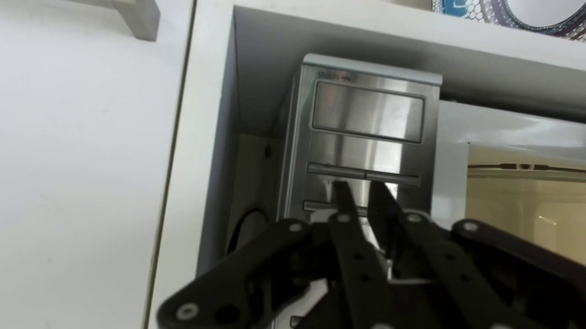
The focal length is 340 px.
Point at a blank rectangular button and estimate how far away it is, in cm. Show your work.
Location: (324, 169)
Edge pixels: (308, 167), (365, 174)
Span in pixels = √((365 - 308)² + (174 - 167)²) = 57 px
Actual span ≈ 3.3 cm
Distance = focal length · actual span / span in pixels = 340 · 3.3 / 57 = 19.7 cm
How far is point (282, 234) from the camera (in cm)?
11.5
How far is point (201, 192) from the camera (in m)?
0.171
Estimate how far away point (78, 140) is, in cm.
16.3
